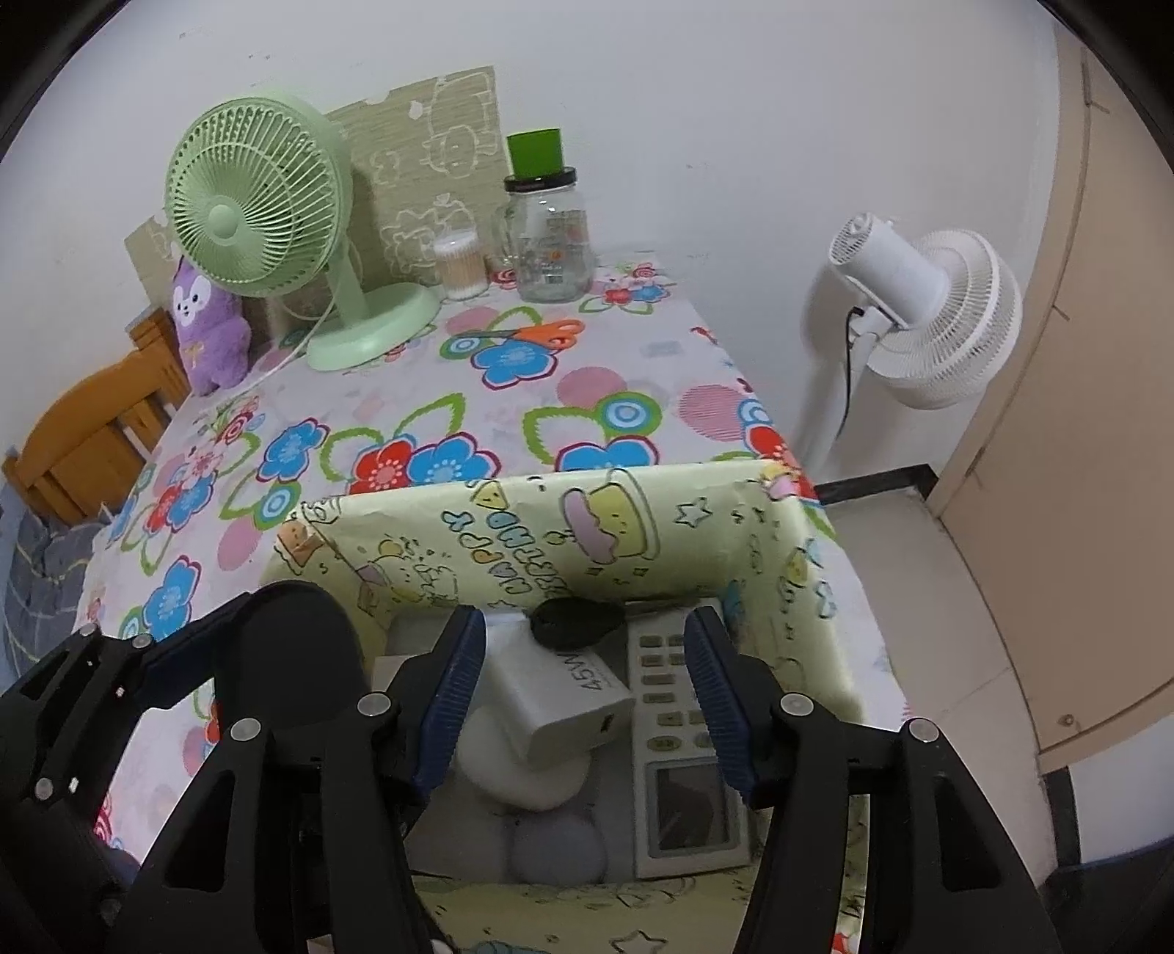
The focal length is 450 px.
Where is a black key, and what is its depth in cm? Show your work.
Location: (580, 620)
Edges: (530, 627), (625, 621)
Apparent size = sqrt((625 - 530)^2 + (627 - 621)^2) = 95 px
Physical size: about 3.9 cm
Depth = focal length * physical size / apparent size = 450 * 3.9 / 95 = 18.5 cm
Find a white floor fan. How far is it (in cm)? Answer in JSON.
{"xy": [924, 315], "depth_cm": 42.4}
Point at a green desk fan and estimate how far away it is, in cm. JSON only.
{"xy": [257, 213], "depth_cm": 24.0}
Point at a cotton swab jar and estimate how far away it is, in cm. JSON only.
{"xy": [458, 268], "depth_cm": 45.6}
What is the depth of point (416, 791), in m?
0.06
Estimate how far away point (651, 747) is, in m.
0.15
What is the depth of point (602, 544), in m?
0.17
